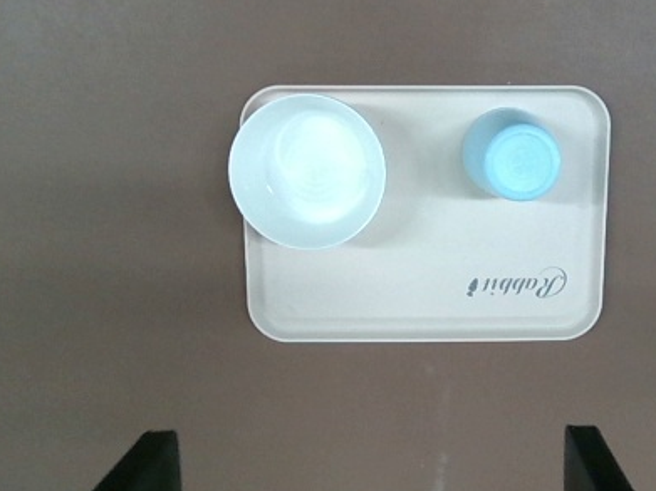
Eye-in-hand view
> Sorting detections by x descending, would the light blue cup come after or before an object sitting exactly at the image centre?
before
> If the gripper's shell got scuffed by the light blue cup, which side, right or left in the camera's view, would the scuff most likely be on?
right
